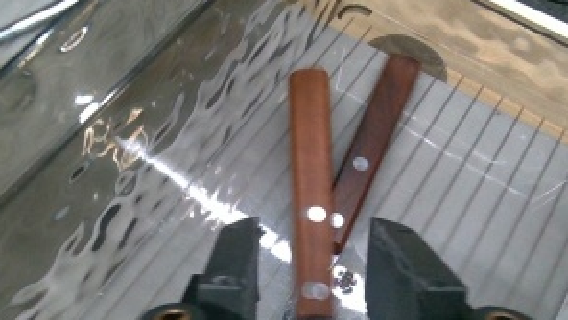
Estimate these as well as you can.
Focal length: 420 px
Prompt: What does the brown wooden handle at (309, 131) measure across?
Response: ~1.3 cm.

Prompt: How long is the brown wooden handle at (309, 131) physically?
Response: ~9.6 cm.

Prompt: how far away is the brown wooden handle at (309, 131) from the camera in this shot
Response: ~15.9 cm.

